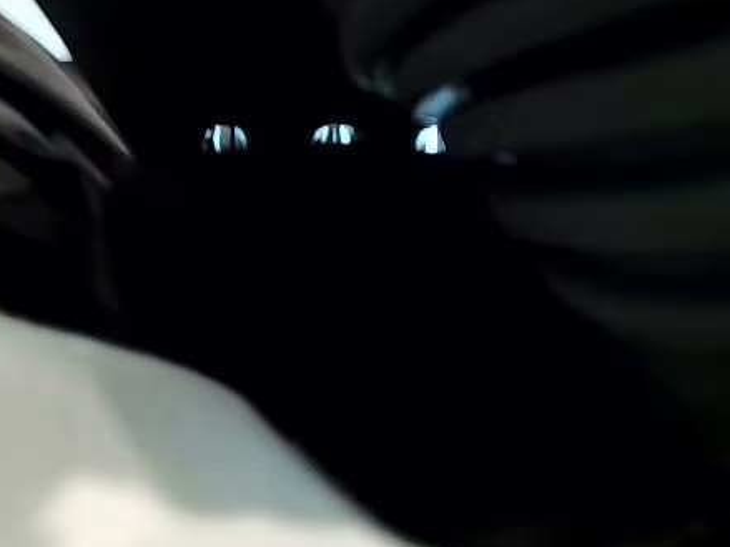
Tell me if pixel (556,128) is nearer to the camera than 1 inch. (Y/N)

N

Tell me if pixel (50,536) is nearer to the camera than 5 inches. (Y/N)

Y

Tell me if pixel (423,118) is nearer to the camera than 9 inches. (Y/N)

Y

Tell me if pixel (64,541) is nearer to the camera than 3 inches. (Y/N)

Y

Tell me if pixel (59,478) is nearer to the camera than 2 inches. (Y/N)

N

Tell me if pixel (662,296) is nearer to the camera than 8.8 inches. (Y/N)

Y

